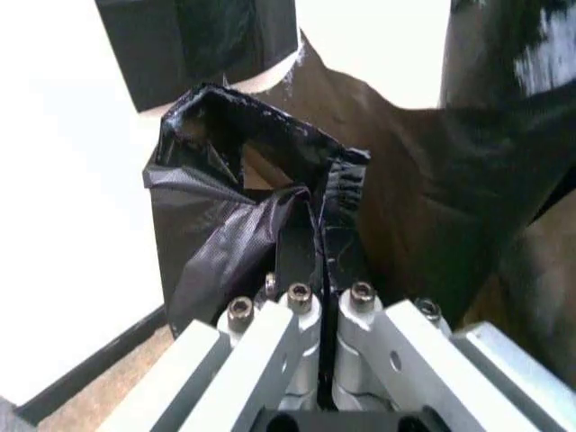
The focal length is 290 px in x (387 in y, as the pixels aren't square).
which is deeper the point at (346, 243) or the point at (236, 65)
The point at (236, 65)
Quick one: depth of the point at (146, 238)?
574 millimeters
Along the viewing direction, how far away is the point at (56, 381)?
598 millimeters
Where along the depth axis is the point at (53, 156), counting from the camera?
427 millimeters
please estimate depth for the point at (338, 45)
626 millimeters
